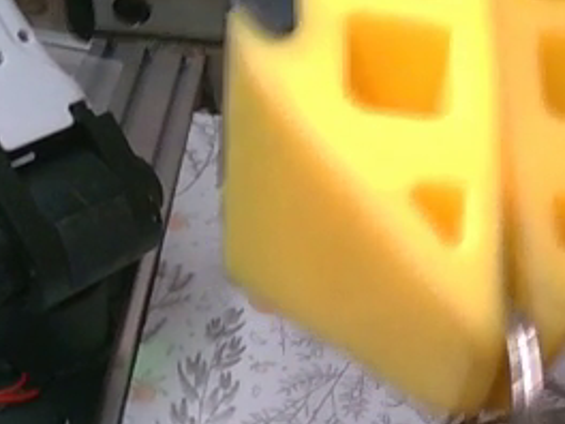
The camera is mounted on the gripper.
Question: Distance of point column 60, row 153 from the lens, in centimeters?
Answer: 39.3 centimetres

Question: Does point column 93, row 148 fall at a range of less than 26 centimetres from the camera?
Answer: no

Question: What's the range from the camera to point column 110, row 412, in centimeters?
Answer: 45.9 centimetres

